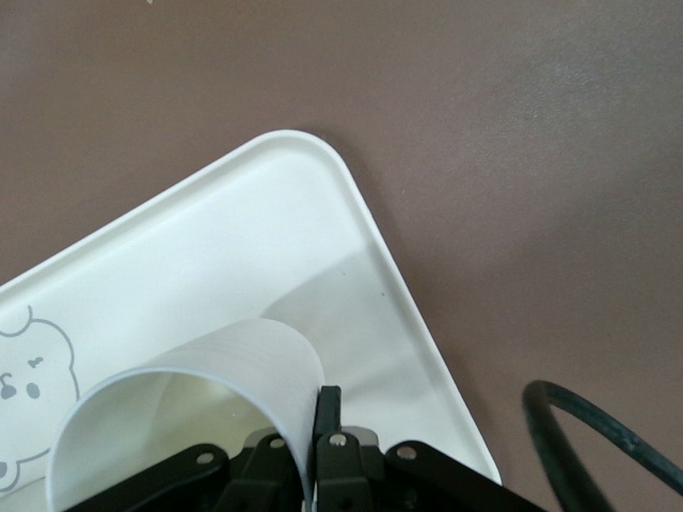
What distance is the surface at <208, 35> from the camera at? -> ~20.7 cm.
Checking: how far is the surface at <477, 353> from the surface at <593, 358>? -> ~5.3 cm.
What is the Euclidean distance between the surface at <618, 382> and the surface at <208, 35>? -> ~26.2 cm.
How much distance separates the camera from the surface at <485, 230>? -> ~19.6 cm.
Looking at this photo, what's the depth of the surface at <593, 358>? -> ~19.4 cm.
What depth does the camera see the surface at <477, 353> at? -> ~20.1 cm.
